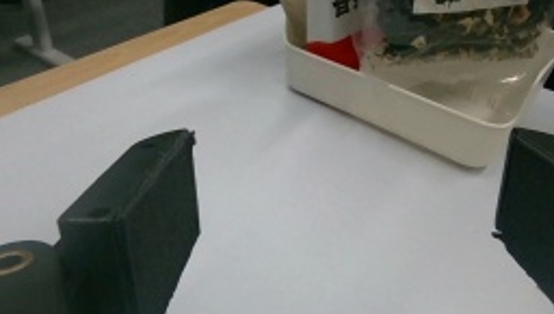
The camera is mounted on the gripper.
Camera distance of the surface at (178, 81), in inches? 18.5 inches
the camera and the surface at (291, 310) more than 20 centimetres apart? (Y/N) Y
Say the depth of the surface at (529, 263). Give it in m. 0.093 metres
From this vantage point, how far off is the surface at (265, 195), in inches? 13.7 inches
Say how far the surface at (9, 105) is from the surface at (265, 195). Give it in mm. 255 millimetres
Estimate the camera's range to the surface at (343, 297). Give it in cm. 27.9 centimetres
